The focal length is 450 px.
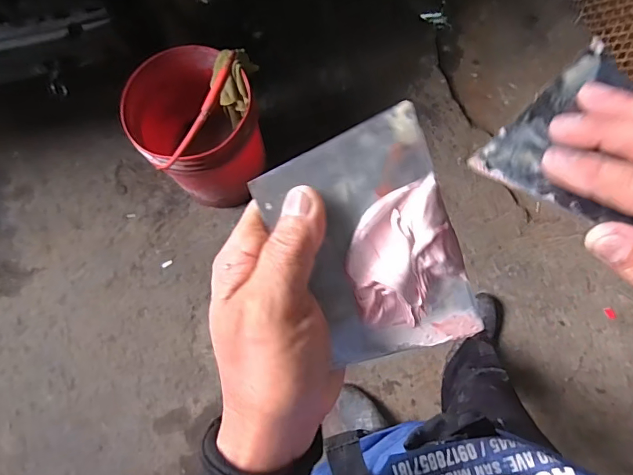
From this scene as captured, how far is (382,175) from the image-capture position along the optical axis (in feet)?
0.733

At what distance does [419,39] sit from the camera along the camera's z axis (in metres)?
1.532

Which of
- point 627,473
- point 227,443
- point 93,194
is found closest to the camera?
point 227,443

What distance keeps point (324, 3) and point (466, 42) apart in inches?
19.89

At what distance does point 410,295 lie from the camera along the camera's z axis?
22.2 cm

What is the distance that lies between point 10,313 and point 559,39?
76.31 inches

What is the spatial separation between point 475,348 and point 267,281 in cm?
98.9

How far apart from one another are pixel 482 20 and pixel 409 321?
164.9 cm

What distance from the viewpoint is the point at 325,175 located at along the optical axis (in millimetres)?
222

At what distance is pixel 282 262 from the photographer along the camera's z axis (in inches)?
7.78

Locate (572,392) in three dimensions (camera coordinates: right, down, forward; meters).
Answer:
(0.682, 0.410, 1.176)

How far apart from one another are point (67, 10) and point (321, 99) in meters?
0.713

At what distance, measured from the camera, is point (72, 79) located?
4.766ft

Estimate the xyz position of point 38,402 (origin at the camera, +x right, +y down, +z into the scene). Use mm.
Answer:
(-778, 462, 1304)

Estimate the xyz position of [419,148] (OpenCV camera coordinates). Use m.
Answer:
(0.052, -0.044, 0.223)

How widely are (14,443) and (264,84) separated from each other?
1.272 metres

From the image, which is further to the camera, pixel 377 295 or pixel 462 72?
pixel 462 72

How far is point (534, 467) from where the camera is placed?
285mm

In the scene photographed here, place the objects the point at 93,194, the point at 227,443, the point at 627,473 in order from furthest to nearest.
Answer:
the point at 93,194 > the point at 627,473 > the point at 227,443

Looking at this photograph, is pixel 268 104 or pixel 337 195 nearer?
pixel 337 195

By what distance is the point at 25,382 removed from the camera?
1.323m

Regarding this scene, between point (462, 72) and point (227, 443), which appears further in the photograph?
point (462, 72)

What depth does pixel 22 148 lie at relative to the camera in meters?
1.522
